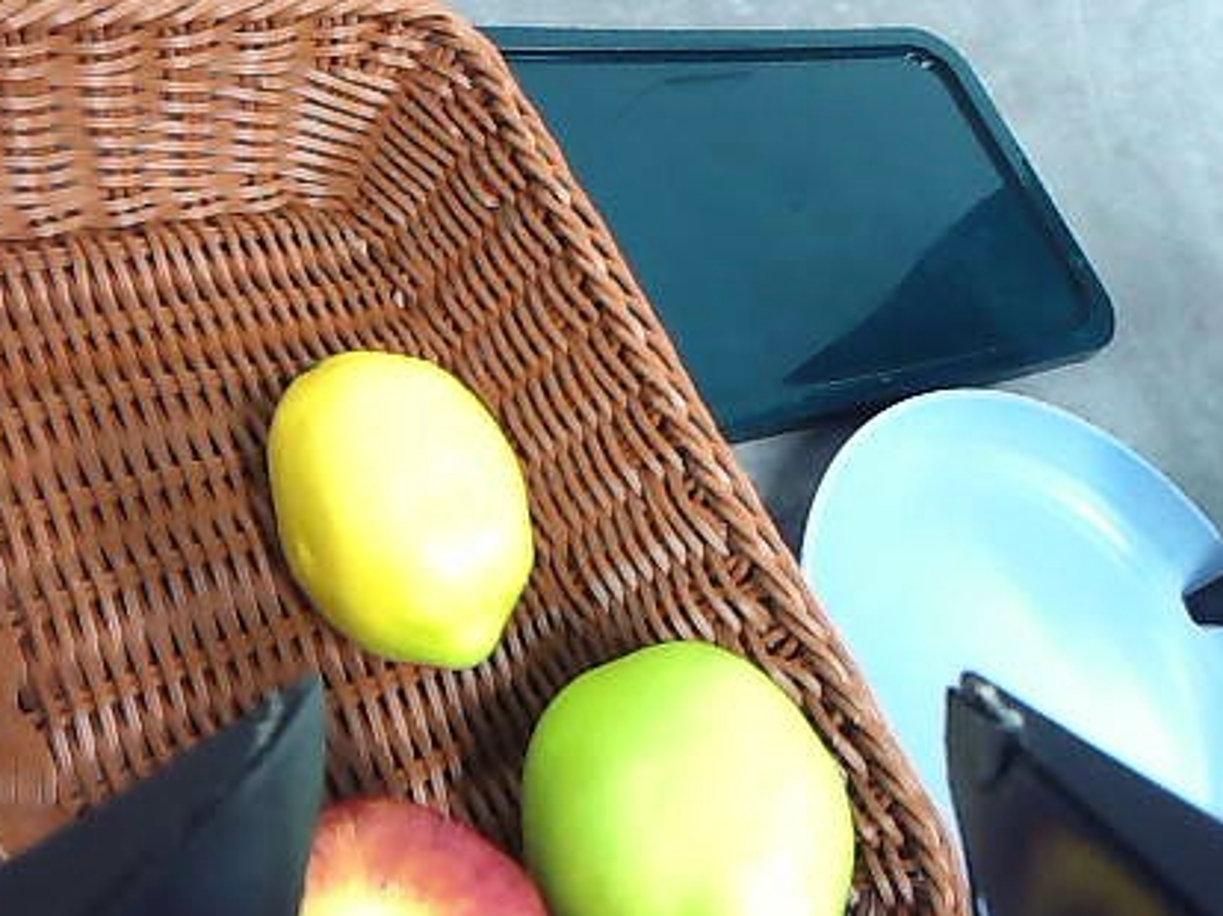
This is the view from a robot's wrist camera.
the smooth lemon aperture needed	2.2 inches
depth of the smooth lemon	11.4 inches
